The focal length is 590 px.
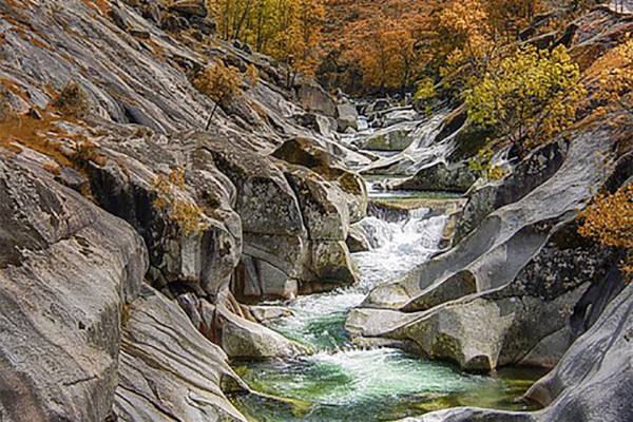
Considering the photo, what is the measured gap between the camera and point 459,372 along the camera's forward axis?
20.3m

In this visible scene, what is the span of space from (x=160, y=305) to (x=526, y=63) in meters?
23.6

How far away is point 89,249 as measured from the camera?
1338cm

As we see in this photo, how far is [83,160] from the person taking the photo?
727 inches

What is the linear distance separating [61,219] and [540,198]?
1813 cm

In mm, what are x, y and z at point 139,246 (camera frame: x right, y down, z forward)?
(-5031, 1006, 16844)

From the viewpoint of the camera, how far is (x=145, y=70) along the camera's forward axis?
38625mm

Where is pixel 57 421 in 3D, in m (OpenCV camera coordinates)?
(-3.99, 3.24, 9.11)

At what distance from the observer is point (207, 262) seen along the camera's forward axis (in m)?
21.1

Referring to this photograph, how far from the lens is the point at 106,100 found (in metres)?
28.9

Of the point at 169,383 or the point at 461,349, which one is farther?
the point at 461,349

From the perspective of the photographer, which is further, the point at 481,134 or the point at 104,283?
the point at 481,134

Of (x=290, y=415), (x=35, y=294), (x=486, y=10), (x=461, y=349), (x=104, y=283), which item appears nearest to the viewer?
(x=35, y=294)

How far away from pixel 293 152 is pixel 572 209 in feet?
58.5

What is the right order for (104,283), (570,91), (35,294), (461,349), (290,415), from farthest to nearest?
(570,91) → (461,349) → (290,415) → (104,283) → (35,294)

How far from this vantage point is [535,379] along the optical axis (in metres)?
19.5

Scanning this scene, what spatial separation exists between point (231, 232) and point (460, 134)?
28.0 m

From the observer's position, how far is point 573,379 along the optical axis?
14680 mm

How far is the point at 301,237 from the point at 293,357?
8176mm

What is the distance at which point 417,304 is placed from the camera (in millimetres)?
24688

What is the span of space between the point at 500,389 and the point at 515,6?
201 feet

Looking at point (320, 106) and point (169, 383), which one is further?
point (320, 106)

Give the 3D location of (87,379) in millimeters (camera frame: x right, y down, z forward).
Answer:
(-3918, 2873, 10102)
